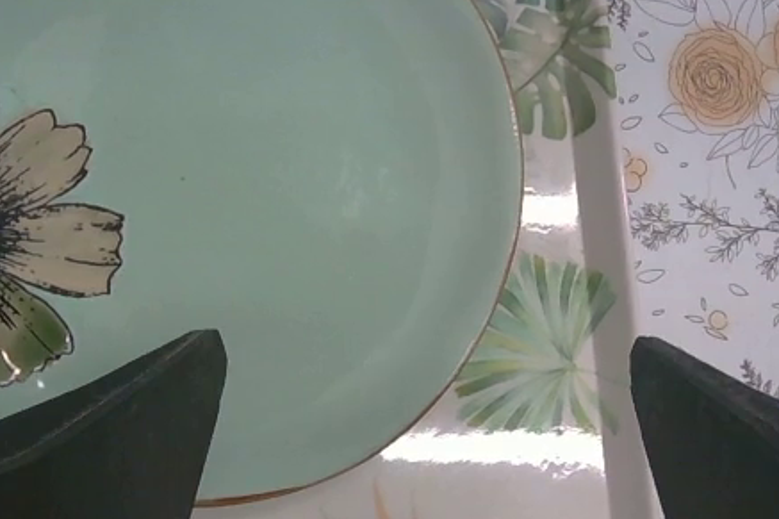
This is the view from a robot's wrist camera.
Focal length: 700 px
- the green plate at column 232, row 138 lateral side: left
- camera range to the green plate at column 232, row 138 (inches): 8.7
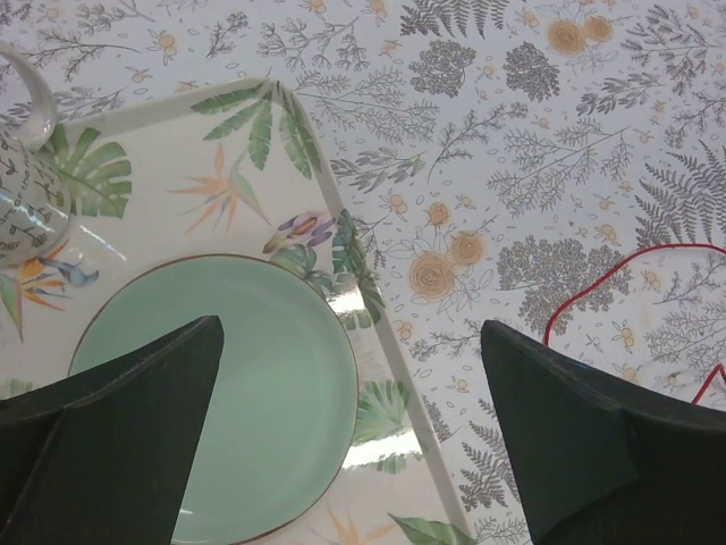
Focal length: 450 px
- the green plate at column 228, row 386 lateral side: left
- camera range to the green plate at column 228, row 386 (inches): 12.7
